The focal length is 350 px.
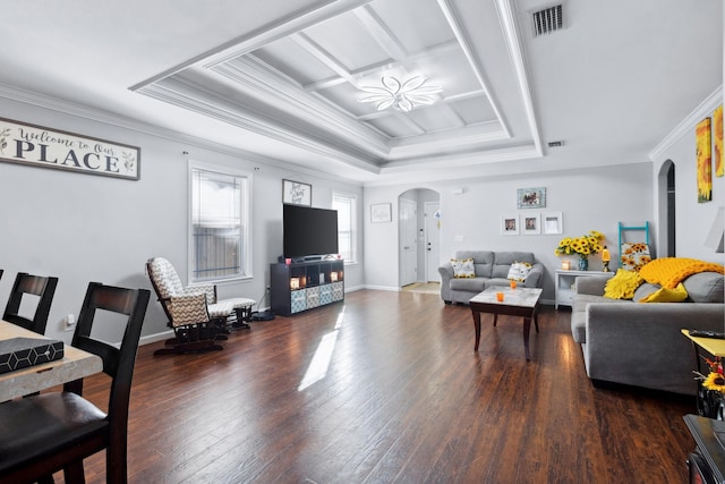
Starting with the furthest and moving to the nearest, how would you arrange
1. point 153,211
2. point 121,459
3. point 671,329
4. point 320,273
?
point 320,273
point 153,211
point 671,329
point 121,459

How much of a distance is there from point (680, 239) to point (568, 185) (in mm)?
2130

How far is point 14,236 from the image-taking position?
2.95 meters

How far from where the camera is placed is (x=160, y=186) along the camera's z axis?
399 cm

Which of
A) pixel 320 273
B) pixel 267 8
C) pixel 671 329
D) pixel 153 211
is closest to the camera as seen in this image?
pixel 267 8

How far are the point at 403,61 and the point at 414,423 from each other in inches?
118

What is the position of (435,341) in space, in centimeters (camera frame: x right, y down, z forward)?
(81, 111, 389)

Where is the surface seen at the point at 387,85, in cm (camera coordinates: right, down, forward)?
(26, -160, 358)

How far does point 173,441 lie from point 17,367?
1383 millimetres

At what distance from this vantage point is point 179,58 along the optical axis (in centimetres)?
254

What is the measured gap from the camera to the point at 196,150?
4.38 metres

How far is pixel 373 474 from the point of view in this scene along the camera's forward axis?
174cm

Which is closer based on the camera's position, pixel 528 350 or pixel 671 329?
pixel 671 329

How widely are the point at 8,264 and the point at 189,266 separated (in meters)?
1.62

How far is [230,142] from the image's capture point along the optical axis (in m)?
4.48

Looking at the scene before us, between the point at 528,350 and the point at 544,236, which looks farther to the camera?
the point at 544,236

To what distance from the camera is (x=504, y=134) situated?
16.1ft

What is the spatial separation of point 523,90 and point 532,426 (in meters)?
2.60

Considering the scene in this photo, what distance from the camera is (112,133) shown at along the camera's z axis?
11.7 ft

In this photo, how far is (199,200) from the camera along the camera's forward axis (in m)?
4.52

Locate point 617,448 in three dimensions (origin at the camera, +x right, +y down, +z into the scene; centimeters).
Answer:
(141, 113, 192)

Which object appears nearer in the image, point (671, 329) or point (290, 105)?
point (671, 329)

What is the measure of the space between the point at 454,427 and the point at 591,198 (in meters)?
5.27
